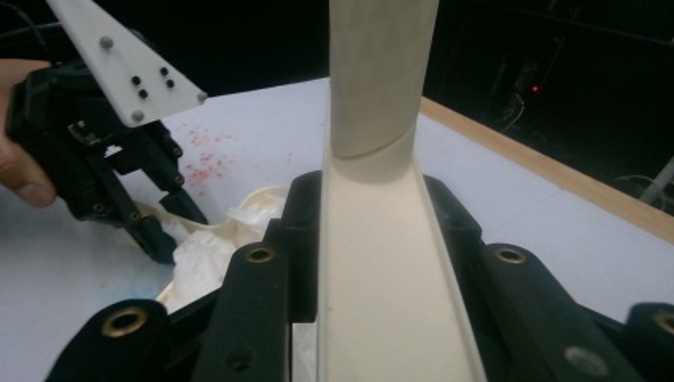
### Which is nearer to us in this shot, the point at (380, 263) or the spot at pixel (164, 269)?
the point at (380, 263)

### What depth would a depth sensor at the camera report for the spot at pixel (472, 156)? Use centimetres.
41.3 cm

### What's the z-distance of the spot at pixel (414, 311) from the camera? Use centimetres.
6.8 cm

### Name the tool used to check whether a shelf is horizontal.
A spirit level.

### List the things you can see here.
There are two black grippers, a long cream-coloured object, part of a hand, crumpled white material, a pale rimmed object, red specks, a pale table with a wooden edge and a small red light.

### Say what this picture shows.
It shows a close view of a black gripper holding a long cream-coloured piece over a pale table, with a second gripper and a hand at the left.

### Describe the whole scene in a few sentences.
A black gripper holds a long, cream-coloured object that rises up the middle of the view, above a pale tabletop with a wooden edge. To the left, a hand is beside another black gripper with a white plate on it, whose fingers reach toward a pale rimmed object with crumpled white material. Red specks are scattered on the table, and the background is dark with a small red light.

